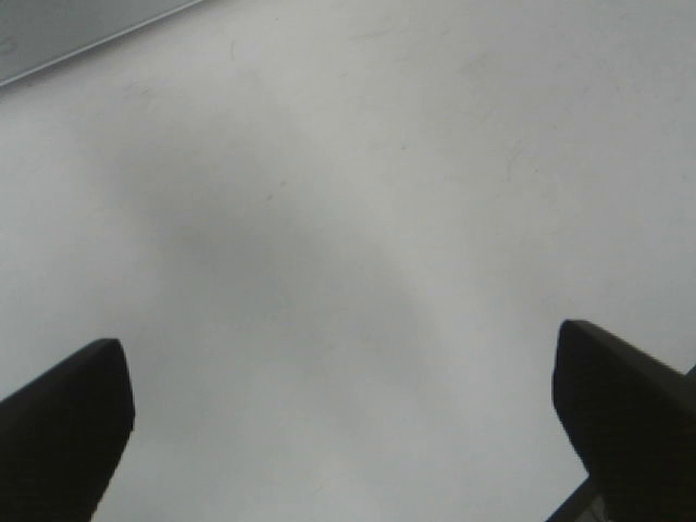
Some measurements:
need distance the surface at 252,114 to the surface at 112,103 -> 6.9 cm
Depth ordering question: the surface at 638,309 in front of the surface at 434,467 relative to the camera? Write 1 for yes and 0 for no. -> 0
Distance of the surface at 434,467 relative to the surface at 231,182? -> 18.2 cm
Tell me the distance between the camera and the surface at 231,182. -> 27.8 cm
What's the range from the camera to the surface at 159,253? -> 26.2 cm
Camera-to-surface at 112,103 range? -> 26.8 cm
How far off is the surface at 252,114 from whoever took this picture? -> 28.7 cm
